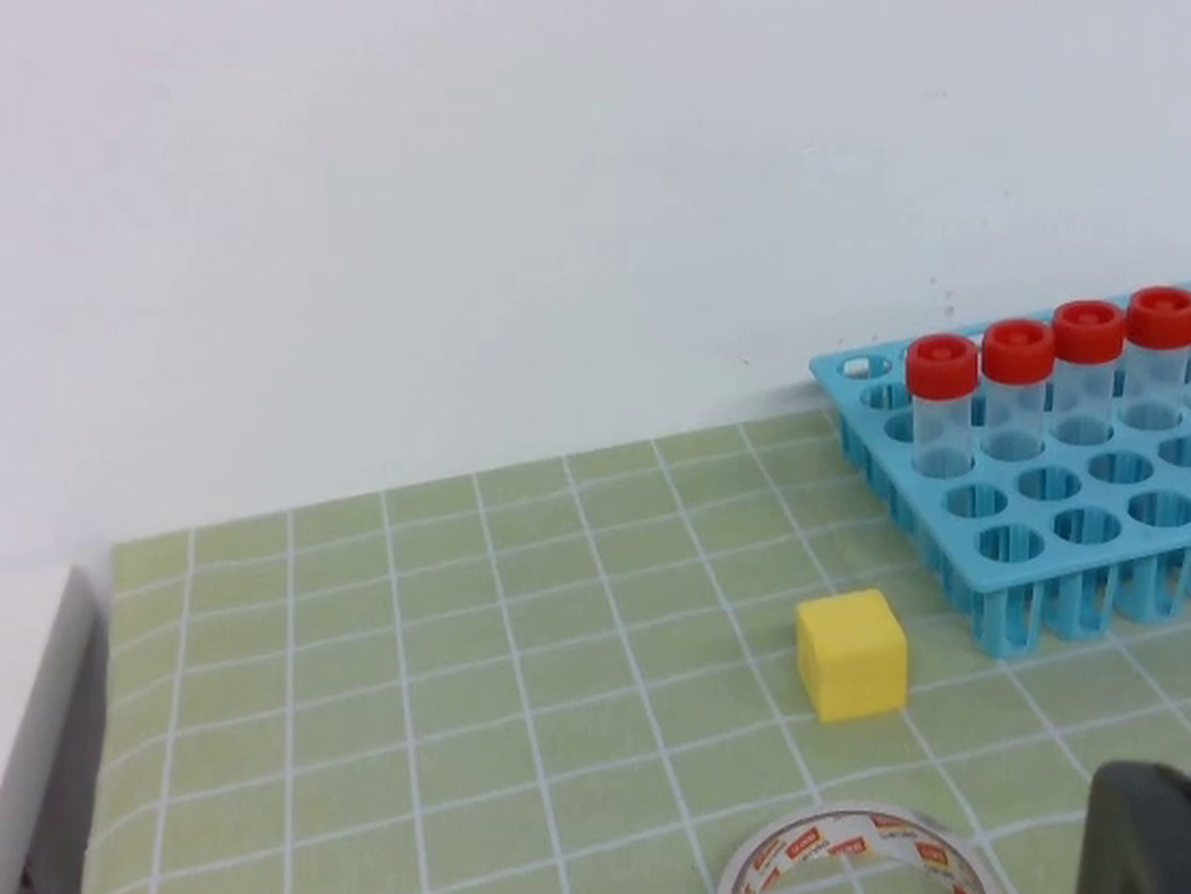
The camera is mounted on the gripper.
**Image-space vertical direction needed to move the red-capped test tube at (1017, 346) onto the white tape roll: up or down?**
down

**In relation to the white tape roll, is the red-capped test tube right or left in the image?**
right

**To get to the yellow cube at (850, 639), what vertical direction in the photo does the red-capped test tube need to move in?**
down

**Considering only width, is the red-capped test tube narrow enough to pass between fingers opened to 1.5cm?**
no

